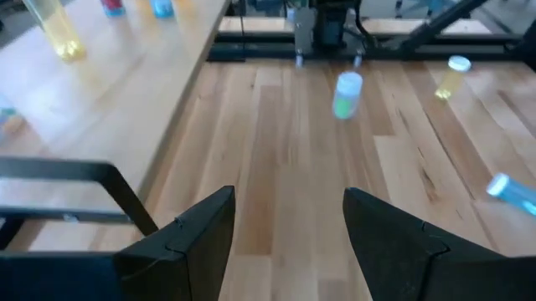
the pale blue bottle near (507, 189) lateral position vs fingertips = right 24.4 centimetres
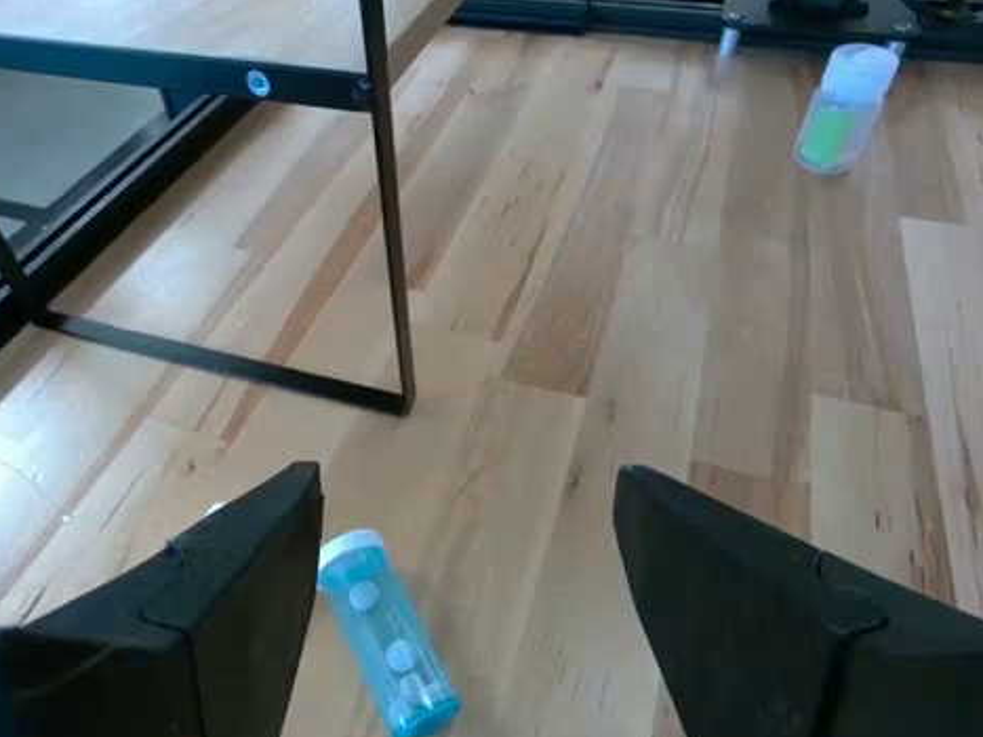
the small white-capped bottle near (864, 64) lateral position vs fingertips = right 21.7 centimetres
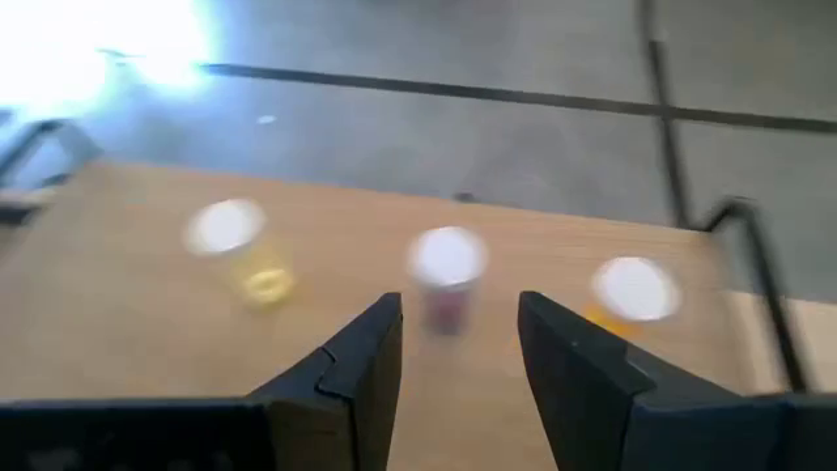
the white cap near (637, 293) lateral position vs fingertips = right 6.7 centimetres
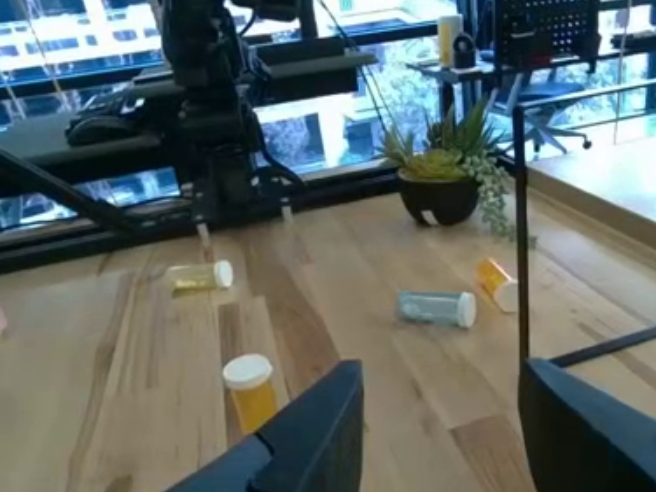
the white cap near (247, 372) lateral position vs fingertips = left 9.5 centimetres
